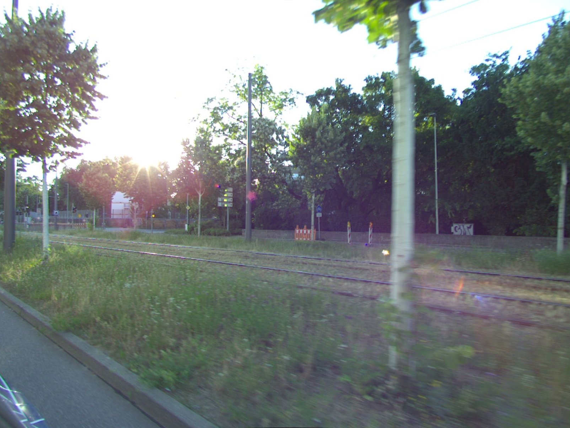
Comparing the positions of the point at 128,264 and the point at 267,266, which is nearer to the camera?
the point at 128,264

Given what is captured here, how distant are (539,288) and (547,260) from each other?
2671 millimetres

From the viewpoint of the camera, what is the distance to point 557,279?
7815 mm

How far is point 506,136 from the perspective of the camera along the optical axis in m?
20.9

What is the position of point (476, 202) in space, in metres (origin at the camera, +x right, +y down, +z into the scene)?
(12.57, -0.75, 23.09)

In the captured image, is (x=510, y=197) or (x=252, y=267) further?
(x=510, y=197)

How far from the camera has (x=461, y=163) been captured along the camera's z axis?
2518 centimetres

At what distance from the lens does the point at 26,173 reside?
1657 cm

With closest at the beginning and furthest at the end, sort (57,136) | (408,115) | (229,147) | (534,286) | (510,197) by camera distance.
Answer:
(408,115)
(534,286)
(57,136)
(510,197)
(229,147)

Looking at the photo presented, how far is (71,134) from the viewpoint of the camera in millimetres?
9428

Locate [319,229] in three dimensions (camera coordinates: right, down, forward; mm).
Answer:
(3212, 1421, 32899)

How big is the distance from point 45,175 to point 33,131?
1.17 metres

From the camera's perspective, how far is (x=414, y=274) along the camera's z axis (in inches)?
332

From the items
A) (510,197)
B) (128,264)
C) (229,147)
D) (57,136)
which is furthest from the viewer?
(229,147)

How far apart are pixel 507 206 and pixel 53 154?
23.0 m

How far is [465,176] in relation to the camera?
23489mm

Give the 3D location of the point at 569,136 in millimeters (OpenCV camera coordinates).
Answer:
(8013, -2118, 9892)

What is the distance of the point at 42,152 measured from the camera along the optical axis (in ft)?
29.9

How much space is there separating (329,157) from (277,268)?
8.81m

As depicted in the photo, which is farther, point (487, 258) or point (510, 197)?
point (510, 197)

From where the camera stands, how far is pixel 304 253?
1421cm

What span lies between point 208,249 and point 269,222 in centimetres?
2002

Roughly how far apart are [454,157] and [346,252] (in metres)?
18.5
